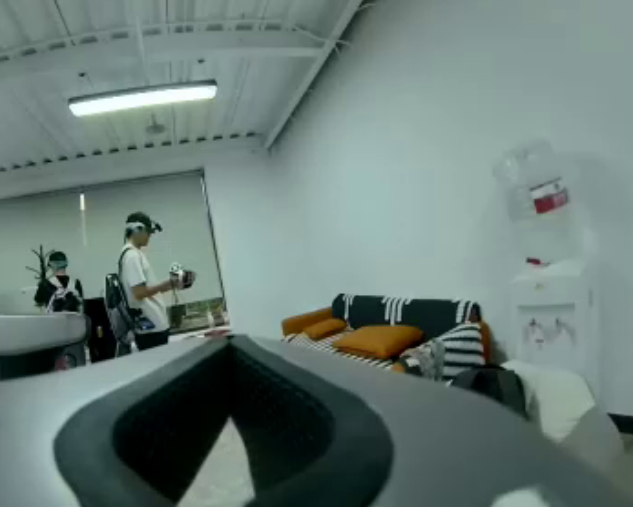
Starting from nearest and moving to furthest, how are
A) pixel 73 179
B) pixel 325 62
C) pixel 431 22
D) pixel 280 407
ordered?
pixel 280 407 < pixel 431 22 < pixel 325 62 < pixel 73 179

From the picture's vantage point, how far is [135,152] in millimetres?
2872

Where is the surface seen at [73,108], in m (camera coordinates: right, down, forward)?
(-1.689, -1.008, 1.265)

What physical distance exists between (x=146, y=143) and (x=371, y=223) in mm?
2837

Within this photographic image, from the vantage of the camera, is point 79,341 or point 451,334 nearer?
point 79,341

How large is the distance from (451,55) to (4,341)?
1.91 meters

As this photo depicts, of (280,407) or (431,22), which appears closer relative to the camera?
(280,407)

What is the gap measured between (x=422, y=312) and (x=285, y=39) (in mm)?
2273

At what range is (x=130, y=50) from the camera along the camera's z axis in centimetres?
126.1

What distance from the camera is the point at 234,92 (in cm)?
242.1

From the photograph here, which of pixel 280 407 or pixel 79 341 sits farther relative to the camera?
pixel 79 341

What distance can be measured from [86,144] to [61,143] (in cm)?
31.5

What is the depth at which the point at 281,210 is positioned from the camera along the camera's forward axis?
3.70 metres

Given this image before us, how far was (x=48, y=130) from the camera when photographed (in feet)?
5.73

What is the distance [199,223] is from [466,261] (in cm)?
299.2

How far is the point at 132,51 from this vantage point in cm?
126.9

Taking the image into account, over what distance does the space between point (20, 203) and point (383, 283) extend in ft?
14.69

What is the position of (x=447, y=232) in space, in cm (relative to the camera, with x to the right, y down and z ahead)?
(81.0, -10.8, 172.2)

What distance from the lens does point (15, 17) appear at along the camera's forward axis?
0.60 meters

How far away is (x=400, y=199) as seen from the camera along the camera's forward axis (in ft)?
6.58

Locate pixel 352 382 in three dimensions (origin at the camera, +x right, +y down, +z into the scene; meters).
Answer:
(0.012, 0.039, 0.085)

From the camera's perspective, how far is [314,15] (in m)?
1.72

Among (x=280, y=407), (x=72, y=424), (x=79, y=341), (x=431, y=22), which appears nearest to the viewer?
(x=72, y=424)
